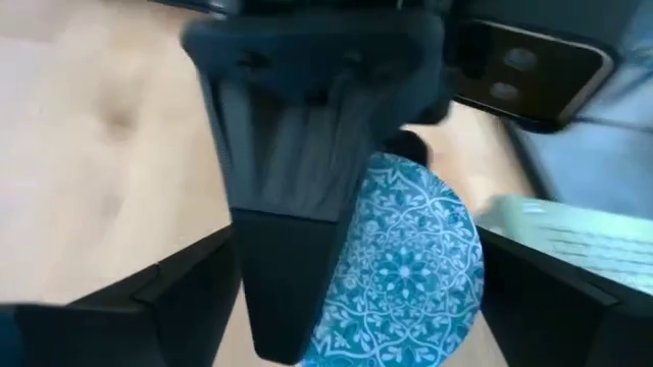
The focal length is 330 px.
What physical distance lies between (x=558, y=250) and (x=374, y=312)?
0.190 metres

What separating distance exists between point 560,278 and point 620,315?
0.042 ft

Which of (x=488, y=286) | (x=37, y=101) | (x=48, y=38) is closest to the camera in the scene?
(x=488, y=286)

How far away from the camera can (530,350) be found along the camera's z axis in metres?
0.075

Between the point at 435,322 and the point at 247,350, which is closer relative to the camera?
the point at 435,322

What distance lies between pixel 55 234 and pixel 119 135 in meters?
0.101

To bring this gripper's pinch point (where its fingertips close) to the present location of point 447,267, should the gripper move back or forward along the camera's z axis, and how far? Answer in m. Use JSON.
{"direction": "back", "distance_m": 0.024}

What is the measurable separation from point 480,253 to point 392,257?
24 mm

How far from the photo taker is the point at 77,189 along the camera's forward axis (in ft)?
0.875

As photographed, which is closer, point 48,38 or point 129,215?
point 129,215

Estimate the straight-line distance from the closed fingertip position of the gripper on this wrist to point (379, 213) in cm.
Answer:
2.4

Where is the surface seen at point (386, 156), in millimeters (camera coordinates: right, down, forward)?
(17, -7, 91)

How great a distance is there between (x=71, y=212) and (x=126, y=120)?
0.325 ft

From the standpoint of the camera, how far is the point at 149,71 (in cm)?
35.0

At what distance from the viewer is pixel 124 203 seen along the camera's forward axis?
0.896ft

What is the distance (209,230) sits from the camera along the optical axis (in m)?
0.284

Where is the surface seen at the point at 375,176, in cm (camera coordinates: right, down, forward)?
(1.4, -0.1, 9.0)

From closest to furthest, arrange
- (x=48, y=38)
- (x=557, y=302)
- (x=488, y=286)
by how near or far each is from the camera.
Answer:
1. (x=557, y=302)
2. (x=488, y=286)
3. (x=48, y=38)

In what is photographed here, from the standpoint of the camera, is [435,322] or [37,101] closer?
[435,322]

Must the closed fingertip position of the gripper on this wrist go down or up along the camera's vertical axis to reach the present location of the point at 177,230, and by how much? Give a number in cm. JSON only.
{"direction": "down", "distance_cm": 2.3}

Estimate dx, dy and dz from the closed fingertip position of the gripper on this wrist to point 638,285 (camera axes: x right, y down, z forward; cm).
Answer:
(19.7, 5.1, 10.8)

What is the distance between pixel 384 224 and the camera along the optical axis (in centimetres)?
8.7

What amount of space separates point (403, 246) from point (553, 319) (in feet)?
0.113

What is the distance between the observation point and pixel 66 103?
30.2 cm

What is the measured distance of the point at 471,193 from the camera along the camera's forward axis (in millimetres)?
411

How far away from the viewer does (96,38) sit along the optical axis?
0.350 metres

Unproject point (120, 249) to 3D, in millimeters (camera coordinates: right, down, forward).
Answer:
(-158, 52, 255)
